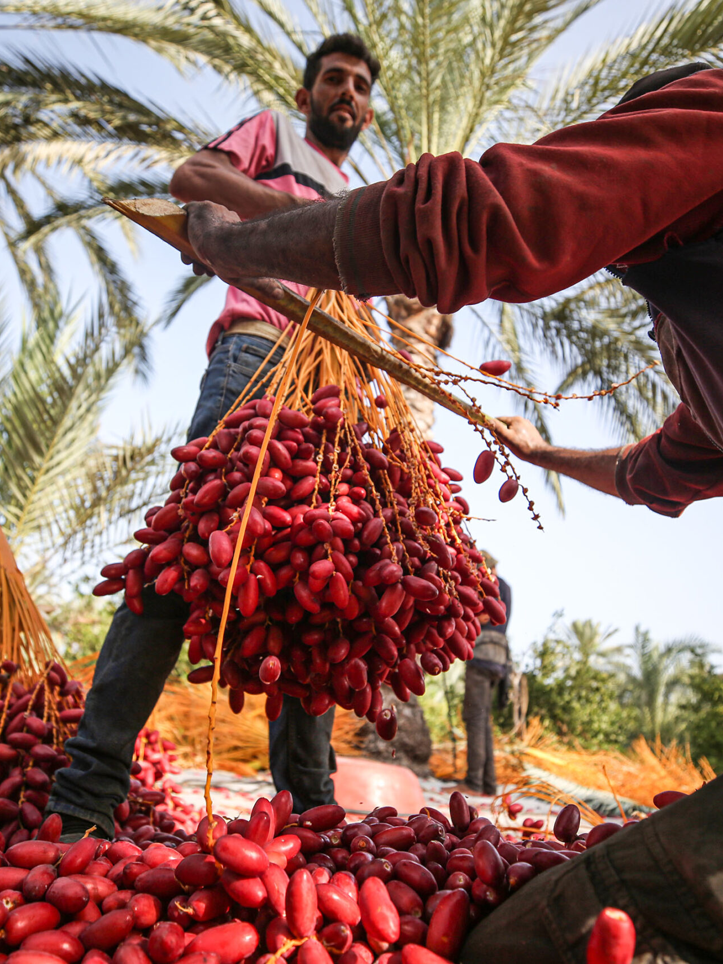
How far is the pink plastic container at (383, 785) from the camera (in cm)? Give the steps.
Edges: (333, 783), (422, 790)
Real size: about 33.0 cm
Size in pixels = sqrt((422 - 333)^2 + (790 - 783)^2) = 89 px
Focal length: about 770 px
Depth = focal length * real size / size in pixels = 770 * 33.0 / 89 = 285.5 cm
